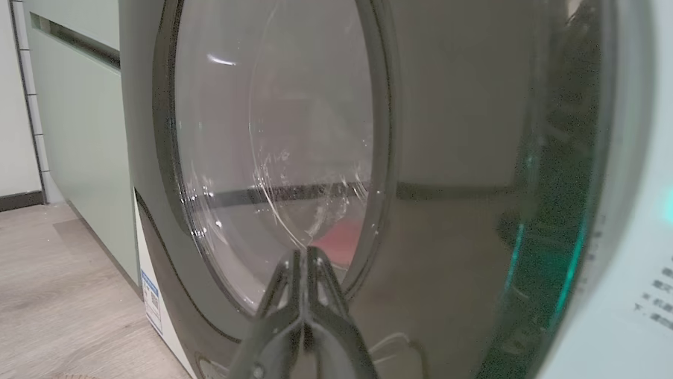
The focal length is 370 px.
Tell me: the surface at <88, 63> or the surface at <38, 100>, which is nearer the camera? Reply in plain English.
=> That's the surface at <88, 63>.
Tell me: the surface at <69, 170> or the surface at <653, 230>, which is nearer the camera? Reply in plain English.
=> That's the surface at <653, 230>.
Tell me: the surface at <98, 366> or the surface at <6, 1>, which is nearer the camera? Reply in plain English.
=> That's the surface at <98, 366>.
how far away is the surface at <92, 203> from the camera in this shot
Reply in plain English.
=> 72.3 cm, roughly.
